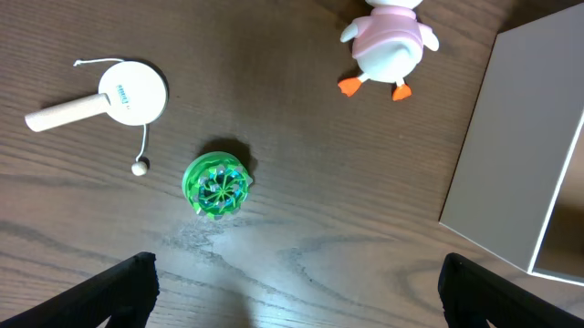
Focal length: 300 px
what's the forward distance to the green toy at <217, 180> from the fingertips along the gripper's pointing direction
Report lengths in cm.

Approximately 12.9 centimeters

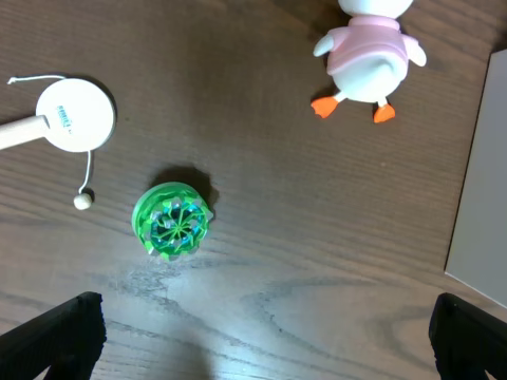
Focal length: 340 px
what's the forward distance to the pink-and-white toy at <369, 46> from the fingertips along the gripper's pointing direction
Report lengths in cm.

Approximately 16.7 centimeters

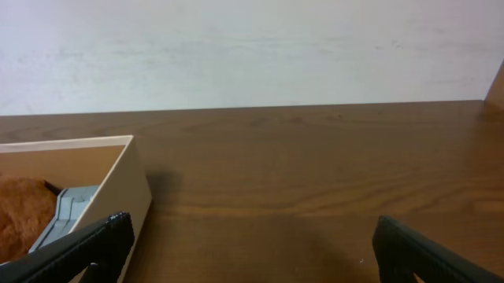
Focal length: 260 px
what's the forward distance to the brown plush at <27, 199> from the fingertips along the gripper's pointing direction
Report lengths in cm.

Approximately 13.1 centimeters

